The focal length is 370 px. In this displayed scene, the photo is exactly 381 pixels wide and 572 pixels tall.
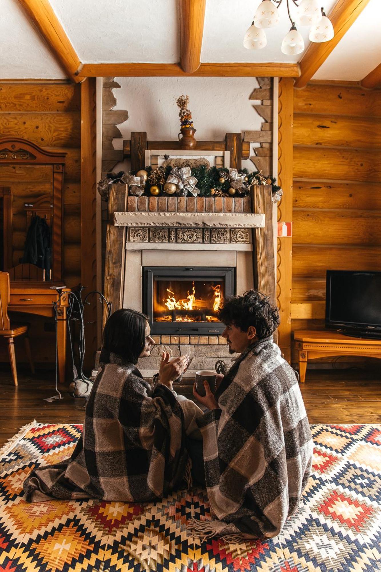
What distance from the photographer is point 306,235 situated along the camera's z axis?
3877mm

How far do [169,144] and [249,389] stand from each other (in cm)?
288

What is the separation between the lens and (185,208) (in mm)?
3322

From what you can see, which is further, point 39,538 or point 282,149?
point 282,149

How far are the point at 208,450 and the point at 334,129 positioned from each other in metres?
3.58

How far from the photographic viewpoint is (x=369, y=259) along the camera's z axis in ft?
12.9

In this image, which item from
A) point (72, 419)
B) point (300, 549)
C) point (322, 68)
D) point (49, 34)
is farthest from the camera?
point (322, 68)

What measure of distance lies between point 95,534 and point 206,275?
230 cm

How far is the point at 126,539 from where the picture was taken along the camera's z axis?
136 centimetres

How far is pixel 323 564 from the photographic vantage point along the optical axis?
4.10ft

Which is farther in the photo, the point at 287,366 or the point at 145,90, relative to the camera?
the point at 145,90

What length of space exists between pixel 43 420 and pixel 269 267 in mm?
2167

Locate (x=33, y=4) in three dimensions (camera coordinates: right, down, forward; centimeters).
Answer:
(-110, -197, 261)

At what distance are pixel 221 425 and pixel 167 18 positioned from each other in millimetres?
2972

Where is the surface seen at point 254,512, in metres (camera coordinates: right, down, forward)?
(0.23, 0.82, 1.34)

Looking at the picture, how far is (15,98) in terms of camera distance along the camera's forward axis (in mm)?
3783

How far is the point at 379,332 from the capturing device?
3.46m

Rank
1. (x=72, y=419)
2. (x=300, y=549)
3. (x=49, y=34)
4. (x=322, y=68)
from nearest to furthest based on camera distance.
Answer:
1. (x=300, y=549)
2. (x=72, y=419)
3. (x=49, y=34)
4. (x=322, y=68)

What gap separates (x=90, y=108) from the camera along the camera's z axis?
368cm

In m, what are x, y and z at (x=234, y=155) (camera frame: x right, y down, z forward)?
(0.42, -1.26, 3.61)

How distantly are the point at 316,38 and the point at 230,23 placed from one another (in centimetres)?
103

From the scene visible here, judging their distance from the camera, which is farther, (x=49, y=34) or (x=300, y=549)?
(x=49, y=34)

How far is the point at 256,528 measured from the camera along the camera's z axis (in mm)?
1319
